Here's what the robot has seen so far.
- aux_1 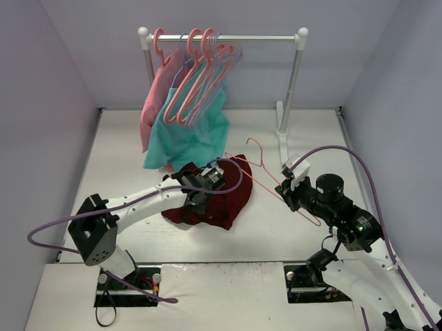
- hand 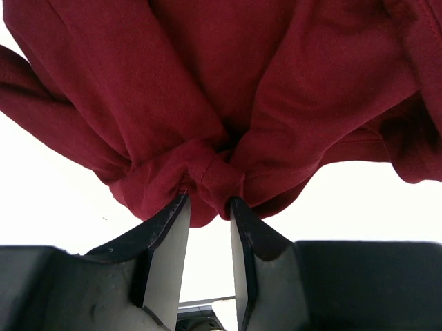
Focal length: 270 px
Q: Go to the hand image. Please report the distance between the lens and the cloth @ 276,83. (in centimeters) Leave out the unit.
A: 15.3
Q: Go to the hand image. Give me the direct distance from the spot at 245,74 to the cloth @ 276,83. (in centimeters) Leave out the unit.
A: 2.0
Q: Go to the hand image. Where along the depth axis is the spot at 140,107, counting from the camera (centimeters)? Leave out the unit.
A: 15.6
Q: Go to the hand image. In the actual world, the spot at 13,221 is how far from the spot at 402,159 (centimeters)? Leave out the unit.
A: 41.2
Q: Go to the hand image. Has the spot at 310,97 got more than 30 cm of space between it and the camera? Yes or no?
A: No.
